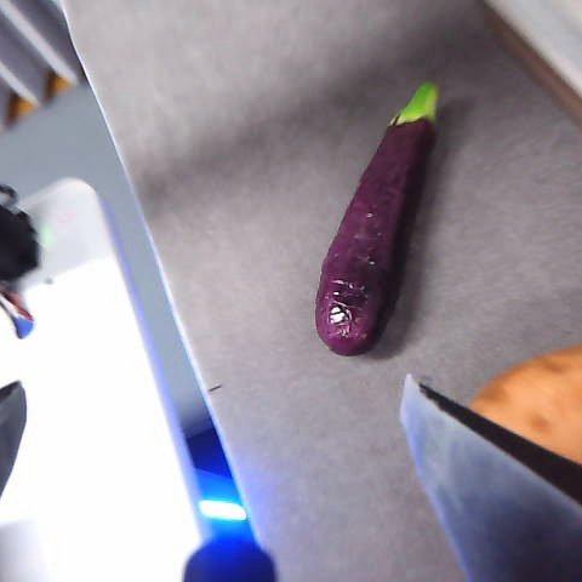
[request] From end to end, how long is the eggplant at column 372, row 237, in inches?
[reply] 5.9 in.
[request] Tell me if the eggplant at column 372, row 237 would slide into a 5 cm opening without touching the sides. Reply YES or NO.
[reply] YES.
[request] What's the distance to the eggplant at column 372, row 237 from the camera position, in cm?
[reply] 30.3 cm.
